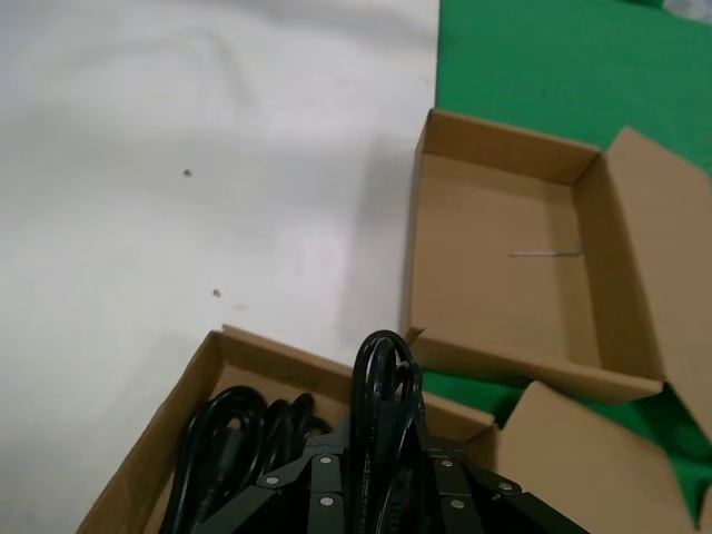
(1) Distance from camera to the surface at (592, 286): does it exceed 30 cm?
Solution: yes
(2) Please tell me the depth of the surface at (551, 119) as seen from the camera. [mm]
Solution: 529 mm or so.
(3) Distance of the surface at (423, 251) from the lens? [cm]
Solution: Roughly 38.7 cm.
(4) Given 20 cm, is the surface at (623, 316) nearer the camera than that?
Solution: no
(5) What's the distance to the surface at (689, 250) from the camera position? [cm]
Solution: The depth is 40.6 cm.
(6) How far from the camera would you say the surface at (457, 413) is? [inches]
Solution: Depth: 10.6 in.
